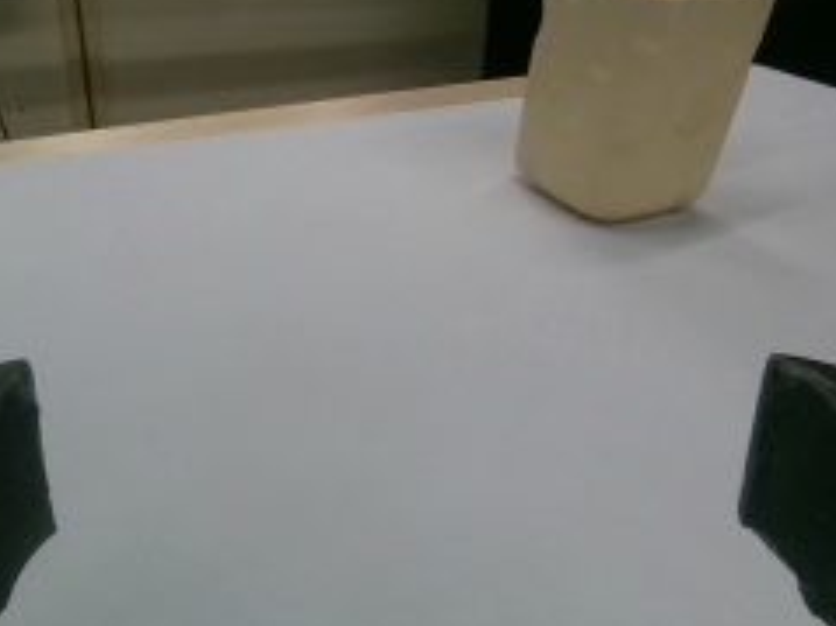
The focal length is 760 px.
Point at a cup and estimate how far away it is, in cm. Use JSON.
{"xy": [641, 85], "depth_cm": 33.5}
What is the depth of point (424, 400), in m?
0.261
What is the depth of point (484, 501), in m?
0.224
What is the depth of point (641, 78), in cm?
33.4
